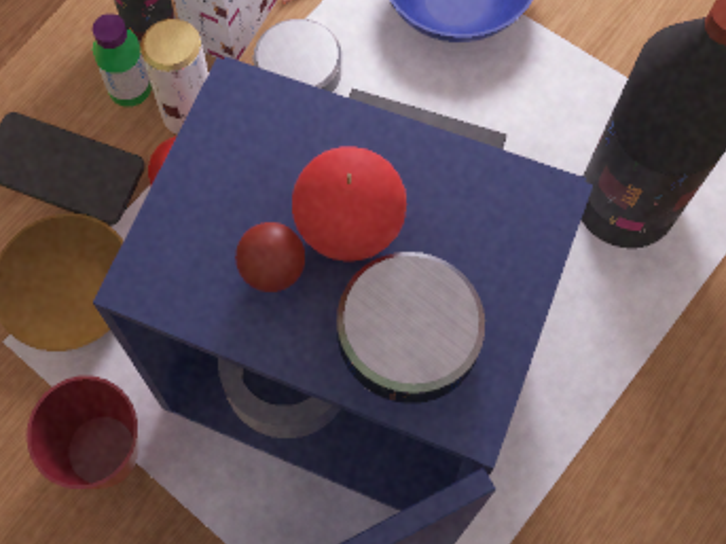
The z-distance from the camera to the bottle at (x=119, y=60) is nine hundred ninety-two millimetres.
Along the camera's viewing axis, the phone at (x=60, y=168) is one thousand thirty-four millimetres out.
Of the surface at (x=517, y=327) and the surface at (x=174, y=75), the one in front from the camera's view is the surface at (x=517, y=327).
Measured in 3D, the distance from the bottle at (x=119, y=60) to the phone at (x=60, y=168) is one hundred twenty-four millimetres.
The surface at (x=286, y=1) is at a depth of one thousand one hundred three millimetres.
